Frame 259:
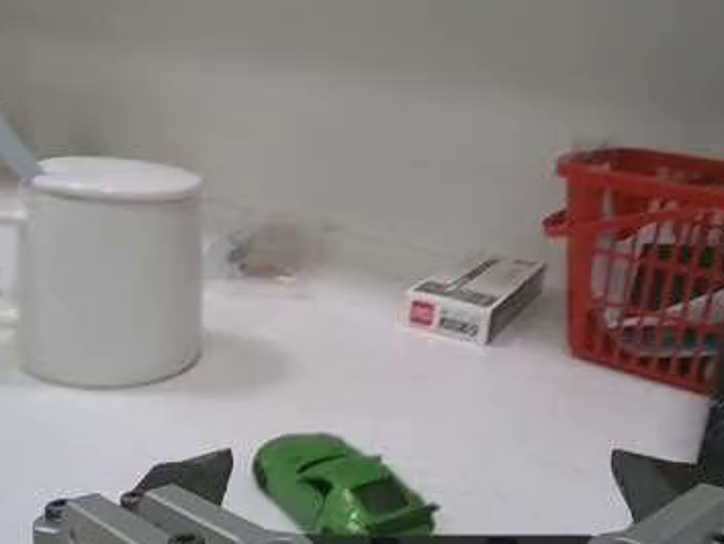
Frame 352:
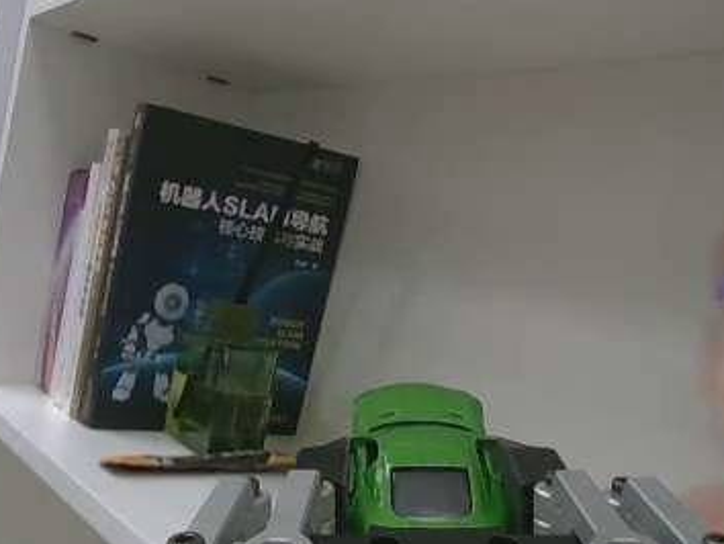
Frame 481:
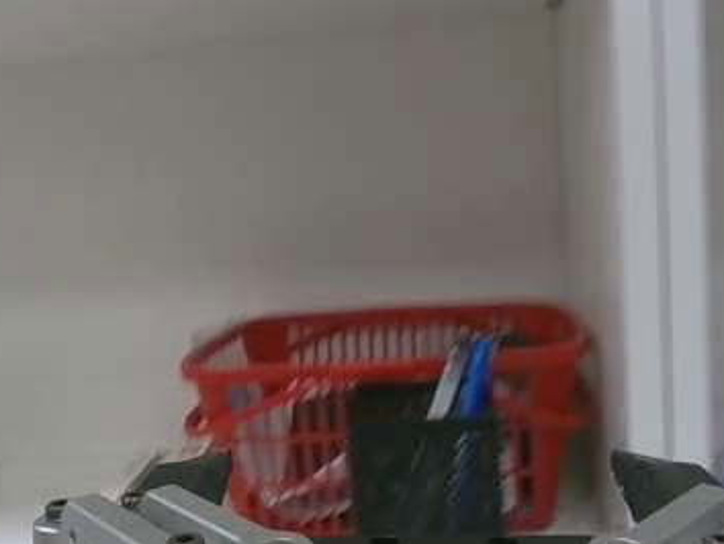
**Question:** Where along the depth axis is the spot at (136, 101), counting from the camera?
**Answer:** 632 mm

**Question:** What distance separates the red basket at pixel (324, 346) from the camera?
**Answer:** 631 mm

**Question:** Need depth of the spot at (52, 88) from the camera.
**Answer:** 640 mm

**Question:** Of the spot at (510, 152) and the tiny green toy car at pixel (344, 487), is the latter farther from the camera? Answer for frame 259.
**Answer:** nope

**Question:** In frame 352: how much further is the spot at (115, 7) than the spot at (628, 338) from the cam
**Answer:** 128 mm

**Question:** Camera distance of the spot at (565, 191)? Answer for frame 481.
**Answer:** 583 mm

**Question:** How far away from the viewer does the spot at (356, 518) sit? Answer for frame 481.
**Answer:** 373 mm

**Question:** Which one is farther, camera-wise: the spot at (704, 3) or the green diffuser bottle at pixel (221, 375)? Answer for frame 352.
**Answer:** the green diffuser bottle at pixel (221, 375)

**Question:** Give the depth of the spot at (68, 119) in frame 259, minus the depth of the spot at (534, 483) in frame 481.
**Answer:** 425 mm

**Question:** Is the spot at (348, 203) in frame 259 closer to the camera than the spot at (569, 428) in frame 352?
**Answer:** nope

